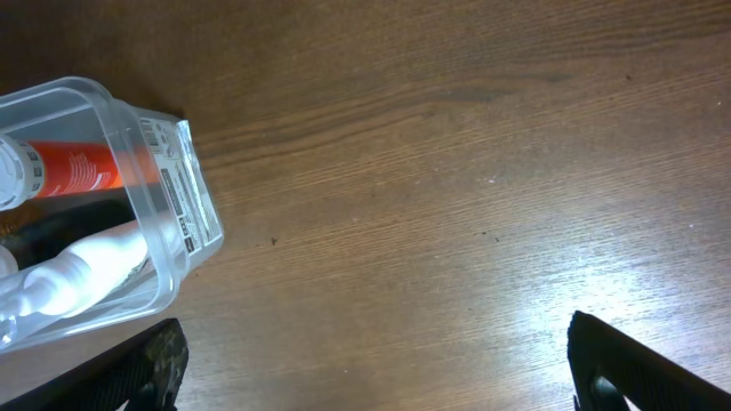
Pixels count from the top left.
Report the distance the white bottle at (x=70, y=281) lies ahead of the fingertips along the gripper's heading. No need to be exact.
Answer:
0.08 meters.
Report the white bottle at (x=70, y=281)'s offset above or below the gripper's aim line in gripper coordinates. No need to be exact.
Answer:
0.04 meters down.
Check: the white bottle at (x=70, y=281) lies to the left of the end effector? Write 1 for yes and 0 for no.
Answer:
1
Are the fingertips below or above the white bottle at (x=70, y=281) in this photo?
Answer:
Below.
